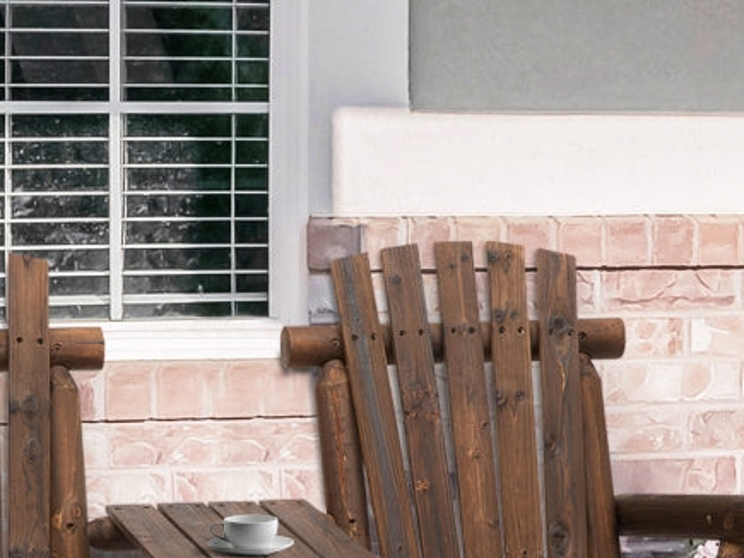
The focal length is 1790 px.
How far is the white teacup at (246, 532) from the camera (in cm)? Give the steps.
Opposite edges: (221, 532), (278, 532)
True size ≈ 9.6 cm
Apparent size = 278 - 221 = 57 px
Distance from the camera = focal length × true size / apparent size = 1790 × 9.6 / 57 = 301.5 cm
